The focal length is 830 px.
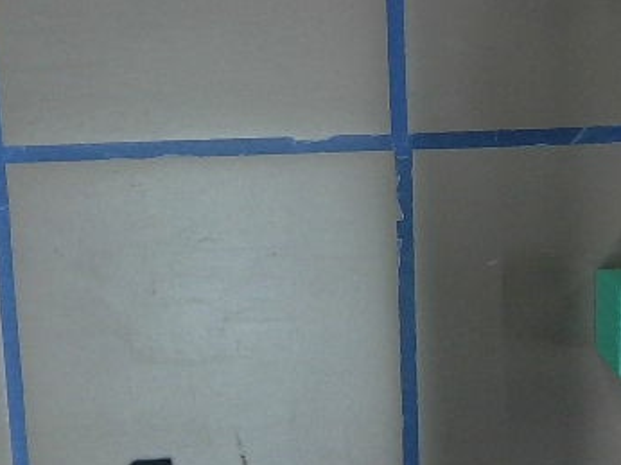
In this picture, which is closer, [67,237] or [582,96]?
[582,96]

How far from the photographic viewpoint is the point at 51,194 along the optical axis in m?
0.499

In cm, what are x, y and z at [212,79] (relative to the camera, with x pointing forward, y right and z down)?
(47.9, -5.6, -8.8)

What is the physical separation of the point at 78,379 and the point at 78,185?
119mm

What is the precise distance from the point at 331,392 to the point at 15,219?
0.214m

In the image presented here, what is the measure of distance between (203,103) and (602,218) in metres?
0.242

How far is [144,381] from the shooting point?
1.698 ft

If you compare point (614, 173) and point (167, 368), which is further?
point (167, 368)

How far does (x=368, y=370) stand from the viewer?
0.507 meters

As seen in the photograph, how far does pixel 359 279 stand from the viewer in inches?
19.54

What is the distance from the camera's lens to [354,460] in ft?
1.701

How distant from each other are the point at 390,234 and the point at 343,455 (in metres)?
0.140

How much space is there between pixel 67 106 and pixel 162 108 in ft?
0.181

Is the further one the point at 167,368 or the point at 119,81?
the point at 167,368

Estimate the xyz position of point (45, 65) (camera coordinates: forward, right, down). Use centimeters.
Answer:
(48.4, -15.2, -9.7)

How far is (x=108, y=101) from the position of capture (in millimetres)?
486

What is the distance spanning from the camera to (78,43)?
18.92 inches

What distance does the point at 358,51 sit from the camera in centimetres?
47.0

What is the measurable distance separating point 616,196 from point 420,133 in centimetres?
12.0

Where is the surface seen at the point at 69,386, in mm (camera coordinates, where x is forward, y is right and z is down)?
(521, -146, 93)

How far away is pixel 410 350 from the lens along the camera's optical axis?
503mm
